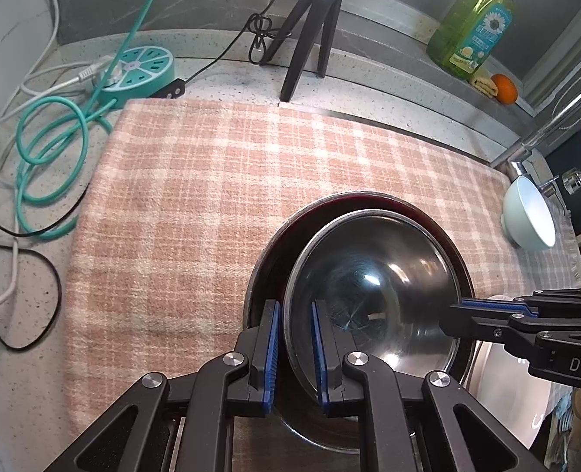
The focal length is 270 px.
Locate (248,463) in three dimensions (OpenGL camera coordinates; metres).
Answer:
(-0.030, -0.158, -0.134)

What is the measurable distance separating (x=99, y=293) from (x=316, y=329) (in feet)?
0.514

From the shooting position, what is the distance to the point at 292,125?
0.257 m

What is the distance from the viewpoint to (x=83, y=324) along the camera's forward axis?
139mm

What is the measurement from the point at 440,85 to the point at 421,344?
1.495ft

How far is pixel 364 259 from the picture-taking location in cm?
15.2

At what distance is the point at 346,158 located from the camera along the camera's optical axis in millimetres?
257

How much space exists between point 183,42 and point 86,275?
0.341m

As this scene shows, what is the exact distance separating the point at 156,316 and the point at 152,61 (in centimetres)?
31.7

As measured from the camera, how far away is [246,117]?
0.246 meters

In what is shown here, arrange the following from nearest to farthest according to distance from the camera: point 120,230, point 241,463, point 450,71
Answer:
point 241,463 → point 120,230 → point 450,71

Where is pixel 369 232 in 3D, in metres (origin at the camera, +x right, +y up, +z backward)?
(0.044, 0.002, -0.145)

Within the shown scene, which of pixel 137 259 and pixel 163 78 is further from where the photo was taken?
pixel 163 78

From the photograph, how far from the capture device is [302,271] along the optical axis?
0.419 ft

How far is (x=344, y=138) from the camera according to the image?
26.9 centimetres

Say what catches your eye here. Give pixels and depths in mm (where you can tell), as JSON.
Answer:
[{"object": "green soap bottle", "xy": [474, 23]}, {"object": "pale blue bowl", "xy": [529, 214]}, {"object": "teal power strip", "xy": [140, 71], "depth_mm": 251}, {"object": "tripod", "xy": [313, 28], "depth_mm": 238}, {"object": "shiny steel bowl", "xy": [370, 288], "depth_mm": 154}, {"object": "plaid cloth", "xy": [197, 192], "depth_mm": 201}]

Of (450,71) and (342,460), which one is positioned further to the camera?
(450,71)

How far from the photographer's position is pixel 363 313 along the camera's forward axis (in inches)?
6.01
